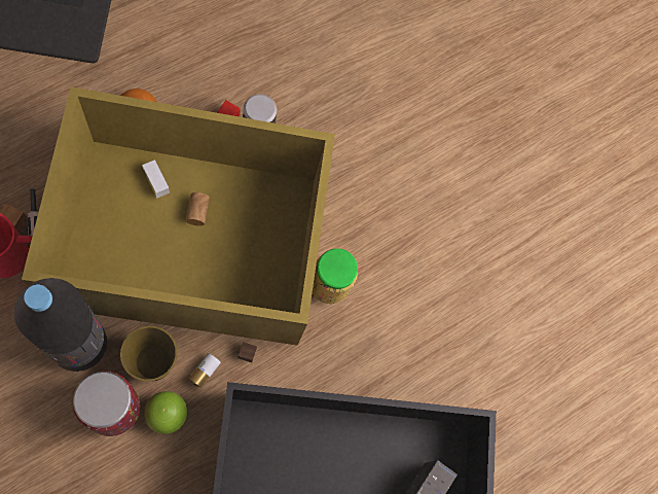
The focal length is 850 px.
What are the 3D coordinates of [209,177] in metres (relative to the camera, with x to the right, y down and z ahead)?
(-0.201, -0.117, 1.441)

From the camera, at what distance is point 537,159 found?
1529mm

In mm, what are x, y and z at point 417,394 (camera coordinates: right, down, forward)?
(144, 239, 1379)

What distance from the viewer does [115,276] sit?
1.374 metres

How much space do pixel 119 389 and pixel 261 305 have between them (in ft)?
0.916

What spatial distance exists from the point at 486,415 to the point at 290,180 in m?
0.510

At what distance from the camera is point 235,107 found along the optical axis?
57.27 inches

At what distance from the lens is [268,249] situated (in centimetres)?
141.7

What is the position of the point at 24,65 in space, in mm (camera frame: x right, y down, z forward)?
(-518, -308, 1463)

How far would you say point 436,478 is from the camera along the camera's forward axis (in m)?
1.255

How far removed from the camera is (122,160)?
143.2 cm

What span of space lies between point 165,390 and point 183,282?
0.572ft

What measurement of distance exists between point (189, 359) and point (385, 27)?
2.298 feet

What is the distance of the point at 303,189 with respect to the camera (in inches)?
57.28

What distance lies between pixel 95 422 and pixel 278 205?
0.466 m

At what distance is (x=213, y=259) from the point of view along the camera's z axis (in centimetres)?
140.1

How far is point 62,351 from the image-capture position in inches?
45.81

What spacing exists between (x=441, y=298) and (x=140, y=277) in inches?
19.56
